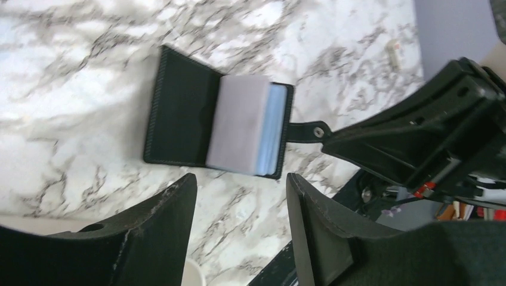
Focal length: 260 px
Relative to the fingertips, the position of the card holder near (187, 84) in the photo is higher.
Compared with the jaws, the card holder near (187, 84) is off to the left.
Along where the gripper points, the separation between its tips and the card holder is 4.8 inches.
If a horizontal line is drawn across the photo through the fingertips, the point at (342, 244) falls below it.
